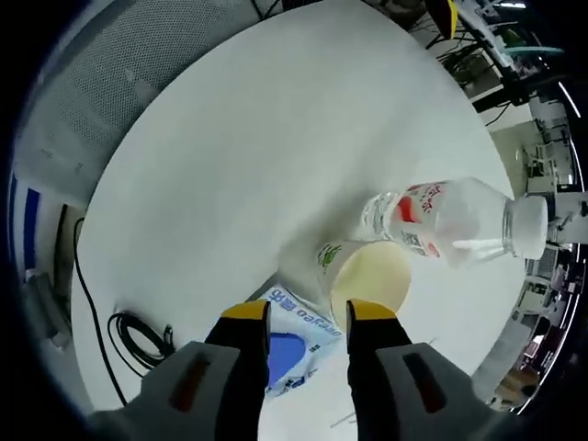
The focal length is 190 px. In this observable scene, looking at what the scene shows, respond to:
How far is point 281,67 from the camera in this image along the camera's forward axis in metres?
0.184

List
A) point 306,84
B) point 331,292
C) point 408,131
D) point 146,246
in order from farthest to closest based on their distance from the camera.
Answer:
1. point 408,131
2. point 306,84
3. point 146,246
4. point 331,292

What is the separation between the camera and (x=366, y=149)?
0.671 feet

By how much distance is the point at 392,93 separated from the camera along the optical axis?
0.697 feet

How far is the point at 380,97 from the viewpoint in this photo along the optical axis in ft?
0.684

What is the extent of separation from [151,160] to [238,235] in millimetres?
136

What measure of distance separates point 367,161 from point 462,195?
13.1 cm

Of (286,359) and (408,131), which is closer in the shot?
(286,359)

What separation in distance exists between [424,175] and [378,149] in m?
0.079

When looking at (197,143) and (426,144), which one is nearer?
(197,143)

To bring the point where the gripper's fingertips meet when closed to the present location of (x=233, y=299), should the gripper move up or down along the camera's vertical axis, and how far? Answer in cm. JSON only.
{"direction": "down", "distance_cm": 3.4}

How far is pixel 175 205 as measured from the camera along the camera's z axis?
16.8 cm

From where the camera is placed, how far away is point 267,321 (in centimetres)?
8.8

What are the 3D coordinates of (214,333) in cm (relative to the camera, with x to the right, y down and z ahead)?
(-4.0, 5.3, 6.7)

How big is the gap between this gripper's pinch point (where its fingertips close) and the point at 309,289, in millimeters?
72

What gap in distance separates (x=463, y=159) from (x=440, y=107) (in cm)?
9.7

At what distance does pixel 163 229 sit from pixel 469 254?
26.0cm

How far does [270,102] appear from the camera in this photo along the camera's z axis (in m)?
0.184

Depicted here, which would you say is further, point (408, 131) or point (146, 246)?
point (408, 131)

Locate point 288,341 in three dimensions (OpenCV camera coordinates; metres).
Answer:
(-0.018, 0.140, 0.180)

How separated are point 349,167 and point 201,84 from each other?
8.01 inches

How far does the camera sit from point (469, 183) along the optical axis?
0.085 metres

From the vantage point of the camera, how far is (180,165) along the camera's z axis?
6.62 inches

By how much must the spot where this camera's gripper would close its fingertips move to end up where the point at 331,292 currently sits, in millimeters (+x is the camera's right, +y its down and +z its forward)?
(6, -3, -7)

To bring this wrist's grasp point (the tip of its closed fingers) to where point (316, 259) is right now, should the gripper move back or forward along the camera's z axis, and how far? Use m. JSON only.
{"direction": "forward", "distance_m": 0.063}

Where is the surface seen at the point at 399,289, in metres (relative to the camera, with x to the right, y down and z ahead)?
(0.071, 0.057, 0.126)

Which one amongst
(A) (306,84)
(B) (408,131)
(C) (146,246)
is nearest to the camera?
(C) (146,246)
